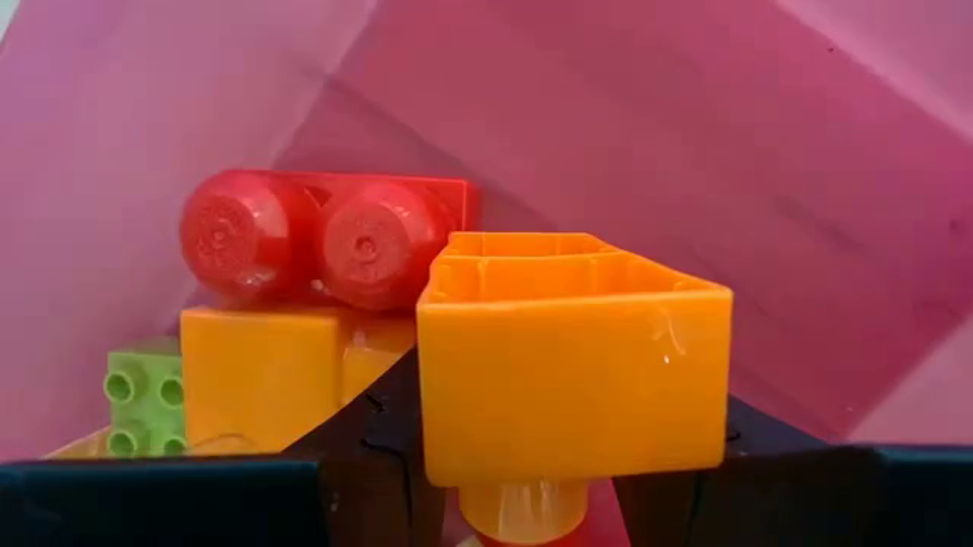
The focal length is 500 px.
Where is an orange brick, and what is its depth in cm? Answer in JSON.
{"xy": [570, 357], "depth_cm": 5.6}
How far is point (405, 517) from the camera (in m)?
0.050
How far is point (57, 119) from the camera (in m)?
0.152
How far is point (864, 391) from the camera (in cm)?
12.4
